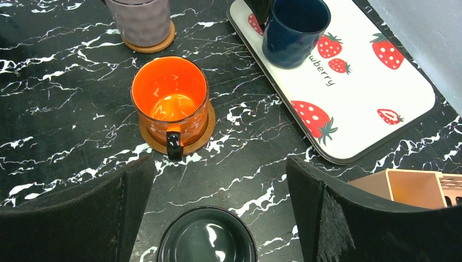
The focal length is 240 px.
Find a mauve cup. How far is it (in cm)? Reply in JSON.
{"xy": [140, 16], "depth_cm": 32.2}
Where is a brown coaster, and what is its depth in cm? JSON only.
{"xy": [151, 49], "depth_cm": 38.4}
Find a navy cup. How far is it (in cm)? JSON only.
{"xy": [299, 17], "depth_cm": 37.9}
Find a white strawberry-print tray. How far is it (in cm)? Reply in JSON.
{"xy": [357, 93], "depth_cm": 40.4}
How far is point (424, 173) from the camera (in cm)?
26.9
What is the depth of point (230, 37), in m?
0.42
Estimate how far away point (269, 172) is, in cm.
33.9
